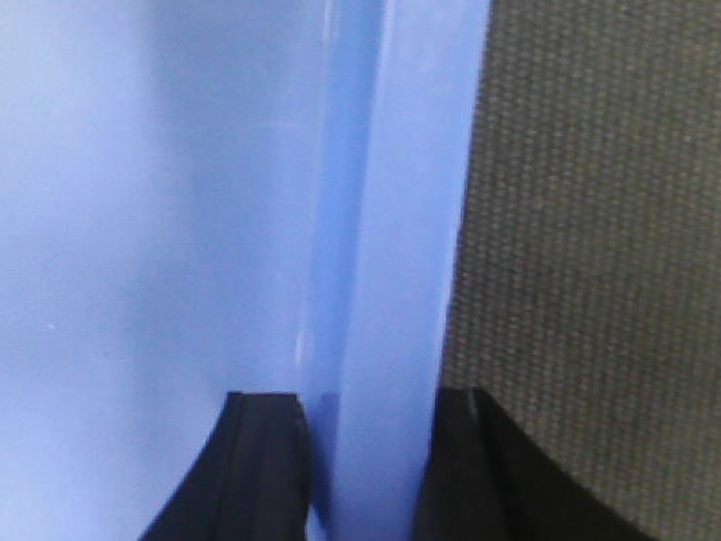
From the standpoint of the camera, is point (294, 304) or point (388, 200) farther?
point (294, 304)

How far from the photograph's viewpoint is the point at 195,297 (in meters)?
0.142

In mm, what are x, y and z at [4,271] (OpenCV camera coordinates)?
(-74, 0, 139)

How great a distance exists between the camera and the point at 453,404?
0.102 m

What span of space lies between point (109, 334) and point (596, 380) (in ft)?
0.363

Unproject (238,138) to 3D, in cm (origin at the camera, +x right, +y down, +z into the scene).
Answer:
(-2.5, -2.7, 13.6)

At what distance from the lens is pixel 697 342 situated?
157 millimetres

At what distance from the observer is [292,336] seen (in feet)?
0.468

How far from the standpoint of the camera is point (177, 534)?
7.5 cm

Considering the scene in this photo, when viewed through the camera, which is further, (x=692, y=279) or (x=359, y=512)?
(x=692, y=279)

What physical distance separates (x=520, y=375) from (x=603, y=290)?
1.08 inches

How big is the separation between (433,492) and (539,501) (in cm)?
1.5

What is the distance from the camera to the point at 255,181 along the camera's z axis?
0.138 m

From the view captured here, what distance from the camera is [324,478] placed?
0.316 ft

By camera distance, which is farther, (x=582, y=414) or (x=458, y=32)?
(x=582, y=414)

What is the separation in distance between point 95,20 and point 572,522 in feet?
0.396

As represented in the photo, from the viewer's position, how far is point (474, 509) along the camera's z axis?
0.268 ft

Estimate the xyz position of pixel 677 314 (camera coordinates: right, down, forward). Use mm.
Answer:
(73, 10, 157)

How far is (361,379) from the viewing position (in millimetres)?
92

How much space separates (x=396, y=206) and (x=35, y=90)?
3.40 inches

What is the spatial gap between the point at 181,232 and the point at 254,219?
0.61 inches
